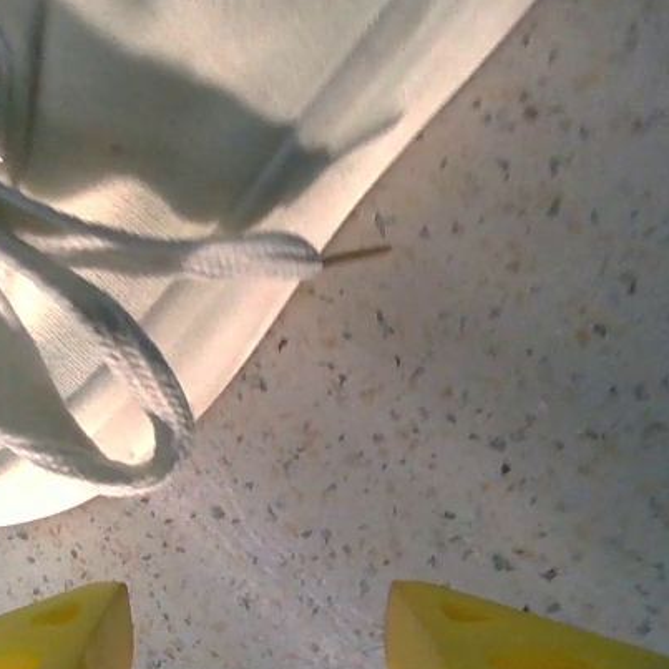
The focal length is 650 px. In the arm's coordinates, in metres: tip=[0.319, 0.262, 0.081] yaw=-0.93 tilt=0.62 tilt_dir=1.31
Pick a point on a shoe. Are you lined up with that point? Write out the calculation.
Shoe: pixel (122, 155)
Going straight down, the gripper lands at: (372, 520)
Error right in the image ≈ -0.026 m
Error up in the image ≈ 0.072 m
Image right, in the arm's axes = (cos(yaw), sin(yaw)) = (cos(-0.93), sin(-0.93)) = (0.598, -0.802)
Image up, in the arm's axes = (-sin(yaw), cos(yaw)) = (0.802, 0.598)
Move = error right × image right + error up × image up = -0.026 × (0.598, -0.802) + 0.072 × (0.802, 0.598) = (0.042, 0.064) m
Goal = tip + move = (0.319, 0.262) + (0.042, 0.064) = (0.361, 0.326) m
Distance to move = √(0.042² + 0.064²) = 0.077 m
Lined up (within 0.02 m)? 0.077 ≥ 0.02, so no
